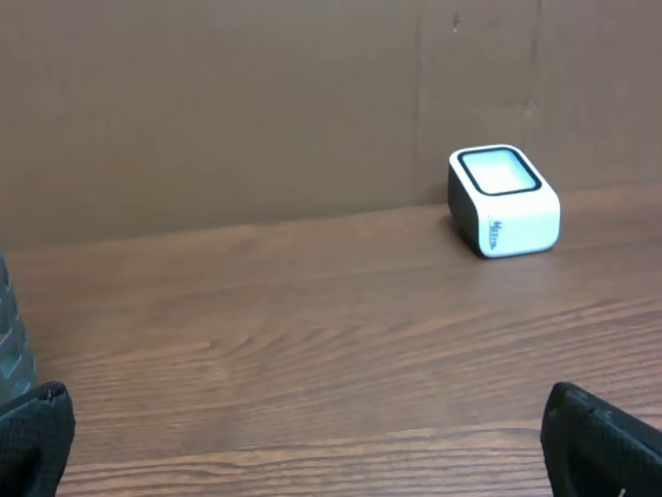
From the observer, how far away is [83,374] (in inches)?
14.63

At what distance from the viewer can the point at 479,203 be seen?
0.485 meters

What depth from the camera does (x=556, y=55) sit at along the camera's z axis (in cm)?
57.5

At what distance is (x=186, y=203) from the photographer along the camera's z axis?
0.628 m

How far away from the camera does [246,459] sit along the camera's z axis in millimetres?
291

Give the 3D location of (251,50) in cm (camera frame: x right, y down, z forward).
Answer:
(-9.9, -24.4, 54.6)

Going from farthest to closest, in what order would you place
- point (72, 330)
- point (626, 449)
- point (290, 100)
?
1. point (290, 100)
2. point (72, 330)
3. point (626, 449)

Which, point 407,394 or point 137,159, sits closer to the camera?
point 407,394

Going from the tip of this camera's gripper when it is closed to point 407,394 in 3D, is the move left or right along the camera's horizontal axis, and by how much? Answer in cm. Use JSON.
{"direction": "right", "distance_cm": 6.3}

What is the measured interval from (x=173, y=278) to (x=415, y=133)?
14.28 inches

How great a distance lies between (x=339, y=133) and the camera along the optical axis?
59.9 cm

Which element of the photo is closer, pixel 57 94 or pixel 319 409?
pixel 319 409

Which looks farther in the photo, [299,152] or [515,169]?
[299,152]

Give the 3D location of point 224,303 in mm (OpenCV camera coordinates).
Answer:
(-111, 56, 456)

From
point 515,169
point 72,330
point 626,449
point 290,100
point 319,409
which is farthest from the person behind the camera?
point 290,100

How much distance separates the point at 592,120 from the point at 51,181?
0.741 metres

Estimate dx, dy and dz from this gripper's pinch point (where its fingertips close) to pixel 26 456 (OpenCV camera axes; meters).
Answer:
(-0.044, 0.001, -0.023)

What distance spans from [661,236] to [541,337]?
25.1cm

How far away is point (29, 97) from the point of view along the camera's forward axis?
0.551 metres

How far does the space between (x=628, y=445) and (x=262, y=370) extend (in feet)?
1.050

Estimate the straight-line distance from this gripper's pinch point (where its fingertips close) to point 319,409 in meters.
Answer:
0.246

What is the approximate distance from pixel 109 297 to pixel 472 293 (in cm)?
38.5

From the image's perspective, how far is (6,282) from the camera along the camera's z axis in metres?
0.283

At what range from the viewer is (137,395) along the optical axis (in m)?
0.347

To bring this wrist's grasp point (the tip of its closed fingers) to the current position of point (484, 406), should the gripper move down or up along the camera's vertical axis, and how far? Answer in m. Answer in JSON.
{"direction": "down", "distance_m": 0.077}

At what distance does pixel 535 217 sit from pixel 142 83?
19.40 inches

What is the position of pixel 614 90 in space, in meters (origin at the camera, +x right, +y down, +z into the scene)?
(0.364, -0.203, 0.599)
